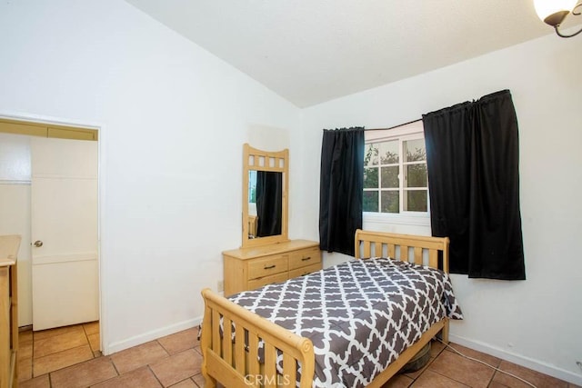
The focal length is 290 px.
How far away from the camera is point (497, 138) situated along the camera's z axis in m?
2.26

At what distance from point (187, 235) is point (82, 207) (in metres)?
1.18

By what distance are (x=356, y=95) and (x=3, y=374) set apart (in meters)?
3.53

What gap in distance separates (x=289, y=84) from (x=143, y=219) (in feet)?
7.01

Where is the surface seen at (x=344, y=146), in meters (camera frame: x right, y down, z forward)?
(0.61, -0.54, 3.33)

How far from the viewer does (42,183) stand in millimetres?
2826

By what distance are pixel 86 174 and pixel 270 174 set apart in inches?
76.6

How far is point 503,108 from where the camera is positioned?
2.23 metres

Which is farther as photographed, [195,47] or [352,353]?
[195,47]

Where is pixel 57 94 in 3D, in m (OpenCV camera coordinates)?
(-1.76, -0.76, 2.20)

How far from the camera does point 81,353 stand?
2420 millimetres

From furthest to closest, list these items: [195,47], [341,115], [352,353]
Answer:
1. [341,115]
2. [195,47]
3. [352,353]

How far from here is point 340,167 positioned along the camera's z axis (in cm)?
335

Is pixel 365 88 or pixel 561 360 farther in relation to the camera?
pixel 365 88

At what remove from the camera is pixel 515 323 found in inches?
89.3

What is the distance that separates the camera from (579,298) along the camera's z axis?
2.01 meters

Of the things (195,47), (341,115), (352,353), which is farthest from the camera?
(341,115)

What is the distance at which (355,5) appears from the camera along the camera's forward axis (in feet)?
6.98

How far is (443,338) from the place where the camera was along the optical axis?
257 centimetres

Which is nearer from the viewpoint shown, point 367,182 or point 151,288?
point 151,288

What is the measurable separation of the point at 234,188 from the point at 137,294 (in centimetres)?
136

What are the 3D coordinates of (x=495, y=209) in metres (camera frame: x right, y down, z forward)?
(1.59, 0.12, 2.27)

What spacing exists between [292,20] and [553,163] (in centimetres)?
225
